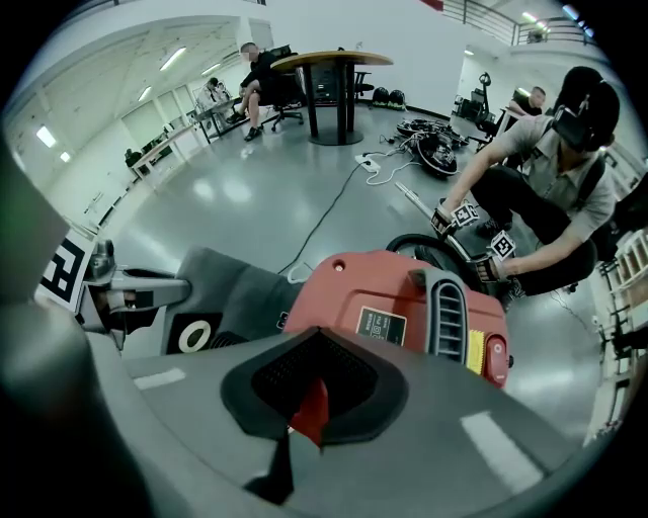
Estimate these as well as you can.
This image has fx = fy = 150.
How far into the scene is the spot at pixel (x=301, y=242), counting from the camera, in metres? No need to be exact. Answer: 0.68 m
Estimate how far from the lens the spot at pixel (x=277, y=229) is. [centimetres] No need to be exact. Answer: 74 cm
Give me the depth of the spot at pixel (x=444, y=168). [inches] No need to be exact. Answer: 32 in
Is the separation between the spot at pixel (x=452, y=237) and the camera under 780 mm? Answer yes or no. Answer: yes
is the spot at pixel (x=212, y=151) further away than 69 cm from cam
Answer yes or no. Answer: yes
